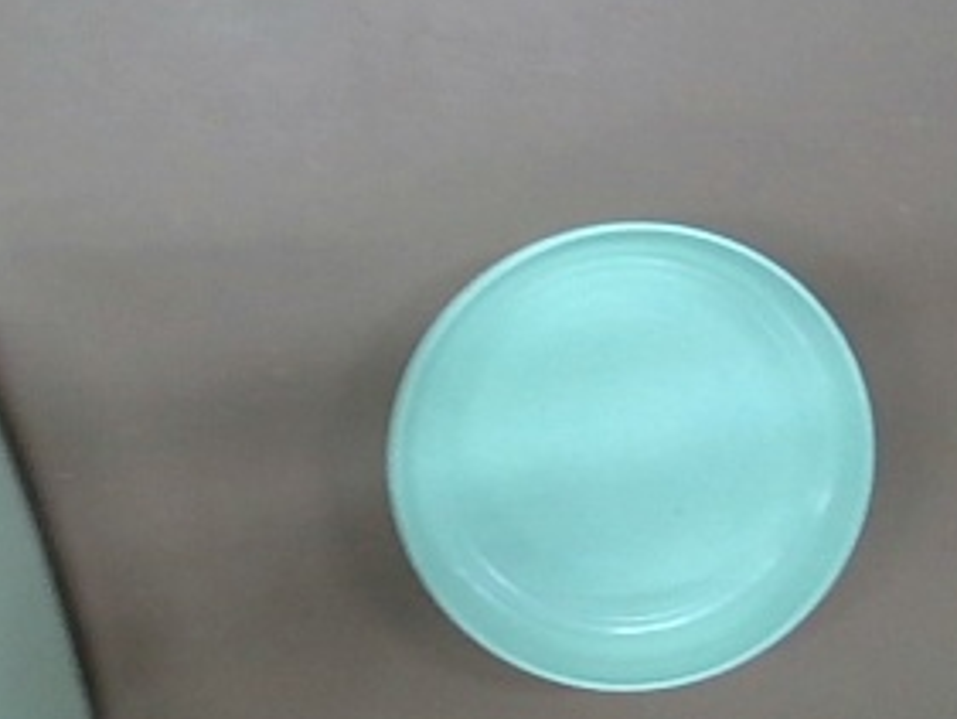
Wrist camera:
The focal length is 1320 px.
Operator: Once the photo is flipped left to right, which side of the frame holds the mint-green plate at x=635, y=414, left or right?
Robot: left
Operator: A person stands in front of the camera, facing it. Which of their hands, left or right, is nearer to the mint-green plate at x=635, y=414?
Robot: left
